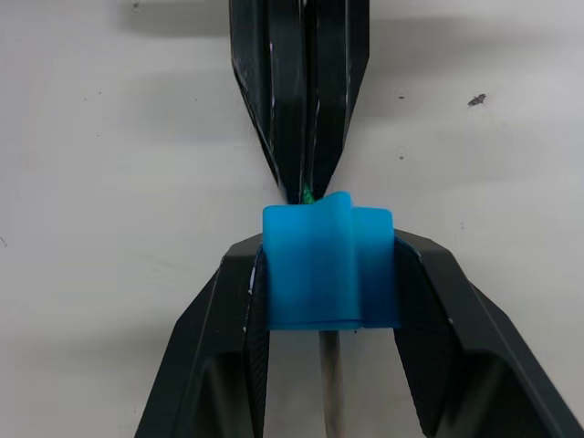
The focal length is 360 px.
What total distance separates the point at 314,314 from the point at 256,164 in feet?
0.167

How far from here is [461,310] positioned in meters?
0.062

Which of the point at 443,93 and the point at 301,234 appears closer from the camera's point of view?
the point at 301,234

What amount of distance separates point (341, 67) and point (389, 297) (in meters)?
0.056

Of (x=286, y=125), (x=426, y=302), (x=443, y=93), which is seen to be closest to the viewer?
(x=426, y=302)

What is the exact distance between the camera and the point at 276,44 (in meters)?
0.084

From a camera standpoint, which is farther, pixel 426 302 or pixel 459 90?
pixel 459 90

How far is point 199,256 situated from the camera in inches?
3.96

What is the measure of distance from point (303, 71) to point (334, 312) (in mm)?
57

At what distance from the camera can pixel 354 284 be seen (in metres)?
0.076

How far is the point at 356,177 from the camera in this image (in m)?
0.108

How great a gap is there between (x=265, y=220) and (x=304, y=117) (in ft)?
0.090

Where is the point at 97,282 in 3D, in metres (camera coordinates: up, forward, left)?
(-0.018, 0.098, 0.054)

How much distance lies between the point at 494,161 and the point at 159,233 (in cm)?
10.6

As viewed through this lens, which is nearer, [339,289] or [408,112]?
[339,289]

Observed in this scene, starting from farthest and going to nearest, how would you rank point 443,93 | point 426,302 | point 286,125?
1. point 443,93
2. point 286,125
3. point 426,302

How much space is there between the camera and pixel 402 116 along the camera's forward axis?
0.116 meters

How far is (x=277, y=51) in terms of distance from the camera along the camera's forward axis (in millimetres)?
84

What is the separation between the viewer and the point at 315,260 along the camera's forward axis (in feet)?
0.260

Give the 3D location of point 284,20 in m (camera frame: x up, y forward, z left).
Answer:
(0.046, 0.084, 0.002)

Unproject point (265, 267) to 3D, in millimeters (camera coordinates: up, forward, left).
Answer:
(-12, 81, 6)

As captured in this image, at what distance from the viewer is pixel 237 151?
0.358 feet

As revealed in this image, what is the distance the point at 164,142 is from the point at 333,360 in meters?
0.079
